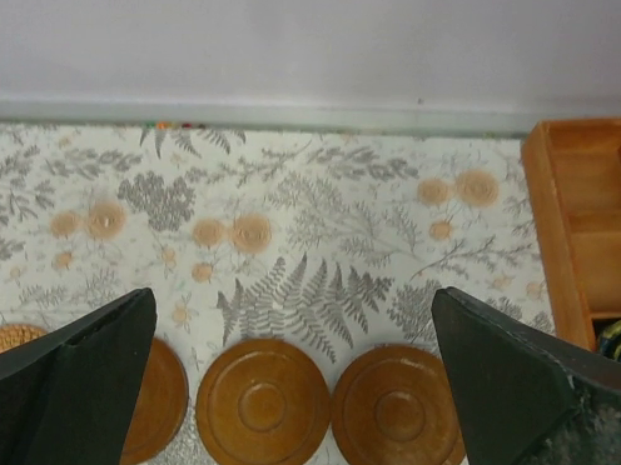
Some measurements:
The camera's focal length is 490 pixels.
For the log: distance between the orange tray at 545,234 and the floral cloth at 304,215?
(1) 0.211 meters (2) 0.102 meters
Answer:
(1)
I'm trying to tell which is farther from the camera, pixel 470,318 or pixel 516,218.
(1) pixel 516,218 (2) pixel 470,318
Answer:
(1)
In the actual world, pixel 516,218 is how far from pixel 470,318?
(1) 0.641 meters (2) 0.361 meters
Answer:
(2)
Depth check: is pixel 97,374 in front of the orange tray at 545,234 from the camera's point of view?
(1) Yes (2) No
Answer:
(1)
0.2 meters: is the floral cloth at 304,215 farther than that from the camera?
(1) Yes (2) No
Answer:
(1)
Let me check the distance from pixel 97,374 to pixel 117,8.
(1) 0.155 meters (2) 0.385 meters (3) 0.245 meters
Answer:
(2)
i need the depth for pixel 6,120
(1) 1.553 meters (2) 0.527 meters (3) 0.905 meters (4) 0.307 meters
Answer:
(2)
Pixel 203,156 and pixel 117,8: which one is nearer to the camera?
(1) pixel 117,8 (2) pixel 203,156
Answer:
(1)
